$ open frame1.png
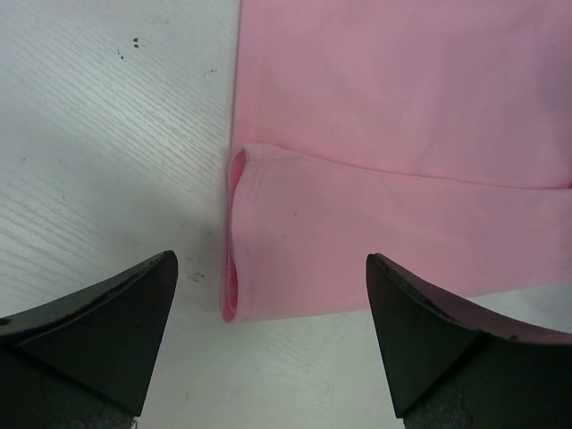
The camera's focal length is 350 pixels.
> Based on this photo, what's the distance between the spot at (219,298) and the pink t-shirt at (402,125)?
about 0.183 m
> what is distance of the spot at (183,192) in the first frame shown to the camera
about 0.206 m
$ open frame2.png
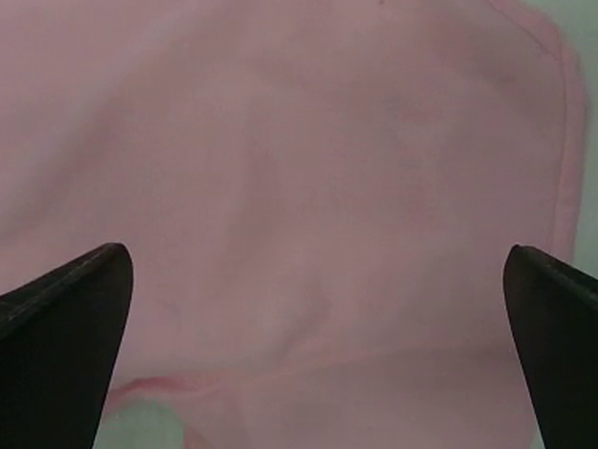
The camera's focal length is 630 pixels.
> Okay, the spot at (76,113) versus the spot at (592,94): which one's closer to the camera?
the spot at (592,94)
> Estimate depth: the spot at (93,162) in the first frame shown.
about 0.184 m
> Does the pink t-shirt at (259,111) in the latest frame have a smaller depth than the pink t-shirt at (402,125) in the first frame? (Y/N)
N
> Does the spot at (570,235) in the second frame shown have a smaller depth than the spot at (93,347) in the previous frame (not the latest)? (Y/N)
N
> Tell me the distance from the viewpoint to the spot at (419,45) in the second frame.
about 0.291 m
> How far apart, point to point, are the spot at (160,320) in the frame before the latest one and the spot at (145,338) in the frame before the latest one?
about 0.015 m
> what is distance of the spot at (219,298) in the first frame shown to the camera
about 0.225 m
